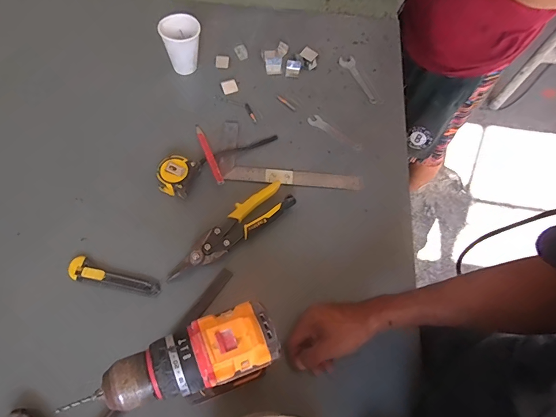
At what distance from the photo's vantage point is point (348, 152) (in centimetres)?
68.7

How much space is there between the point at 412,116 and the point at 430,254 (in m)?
0.723

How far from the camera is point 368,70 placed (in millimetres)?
790

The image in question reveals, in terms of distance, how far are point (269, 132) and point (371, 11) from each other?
43.1cm

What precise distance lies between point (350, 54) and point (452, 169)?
1.226m

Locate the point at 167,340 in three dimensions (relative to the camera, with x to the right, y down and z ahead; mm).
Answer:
(-95, 114, 289)

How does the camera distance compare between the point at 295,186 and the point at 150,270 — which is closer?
the point at 150,270

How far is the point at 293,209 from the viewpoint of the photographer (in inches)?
23.41

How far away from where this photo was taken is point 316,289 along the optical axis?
1.870 feet

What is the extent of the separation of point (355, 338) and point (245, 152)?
1.220 feet

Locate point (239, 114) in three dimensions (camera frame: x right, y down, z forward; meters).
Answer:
(-0.078, -0.181, 0.696)

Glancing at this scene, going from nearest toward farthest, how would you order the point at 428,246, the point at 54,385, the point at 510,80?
1. the point at 54,385
2. the point at 428,246
3. the point at 510,80

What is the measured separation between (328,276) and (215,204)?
219 mm

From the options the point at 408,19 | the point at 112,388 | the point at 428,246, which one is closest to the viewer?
the point at 112,388

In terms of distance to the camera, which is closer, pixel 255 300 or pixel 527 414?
pixel 527 414

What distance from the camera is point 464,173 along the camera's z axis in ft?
6.107

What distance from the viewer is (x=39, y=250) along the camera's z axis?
53.1cm

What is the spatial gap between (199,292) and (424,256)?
1303mm

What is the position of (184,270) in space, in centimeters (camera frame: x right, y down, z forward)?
(-14.8, 9.8, 53.3)

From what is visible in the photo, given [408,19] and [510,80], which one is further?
[510,80]

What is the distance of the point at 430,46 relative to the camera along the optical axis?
37.52 inches

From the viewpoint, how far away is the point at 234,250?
564mm

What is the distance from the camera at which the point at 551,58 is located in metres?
1.781
